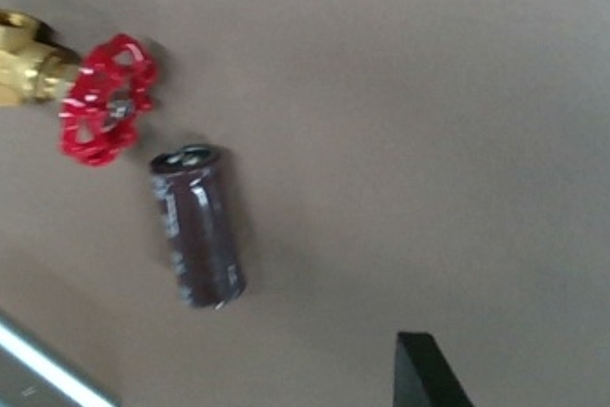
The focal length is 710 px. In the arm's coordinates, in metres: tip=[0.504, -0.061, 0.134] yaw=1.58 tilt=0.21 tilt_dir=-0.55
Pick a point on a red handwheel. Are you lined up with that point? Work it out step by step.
Red handwheel: pixel (105, 103)
Going straight down, the gripper lands at: (243, 163)
Gap right in the image ≈ -0.045 m
Gap up in the image ≈ 0.037 m
Image right, in the arm's axes = (cos(yaw), sin(yaw)) = (cos(1.58), sin(1.58)) = (-0.009, 1.000)
Image up, in the arm's axes = (-sin(yaw), cos(yaw)) = (-1.000, -0.009)
Move = gap right × image right + gap up × image up = -0.045 × (-0.009, 1.000) + 0.037 × (-1.000, -0.009) = (-0.037, -0.045) m
Target = tip + move = (0.504, -0.061) + (-0.037, -0.045) = (0.467, -0.106) m
Distance to move = √((-0.037)² + (-0.045)²) = 0.058 m
Lined up (within 0.02 m)? 0.058 ≥ 0.02, so no
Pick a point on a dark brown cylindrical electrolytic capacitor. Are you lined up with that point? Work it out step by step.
Dark brown cylindrical electrolytic capacitor: pixel (185, 176)
Going straight down, the gripper lands at: (243, 163)
Gap right in the image ≈ -0.020 m
Gap up in the image ≈ 0.003 m
Image right, in the arm's axes = (cos(yaw), sin(yaw)) = (cos(1.58), sin(1.58)) = (-0.009, 1.000)
Image up, in the arm's axes = (-sin(yaw), cos(yaw)) = (-1.000, -0.009)
Move = gap right × image right + gap up × image up = -0.020 × (-0.009, 1.000) + 0.003 × (-1.000, -0.009) = (-0.003, -0.020) m
Target = tip + move = (0.504, -0.061) + (-0.003, -0.020) = (0.501, -0.081) m
Distance to move = √((-0.003)² + (-0.020)²) = 0.02022 m
Lined up (within 0.02 m)? 0.02022 ≥ 0.02, so no
